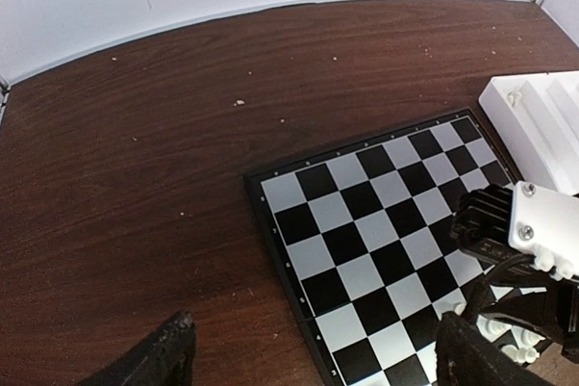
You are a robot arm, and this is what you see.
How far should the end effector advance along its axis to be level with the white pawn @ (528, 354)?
0.049 m
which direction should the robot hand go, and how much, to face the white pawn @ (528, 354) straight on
Right: 0.173 m and down: 0.132 m
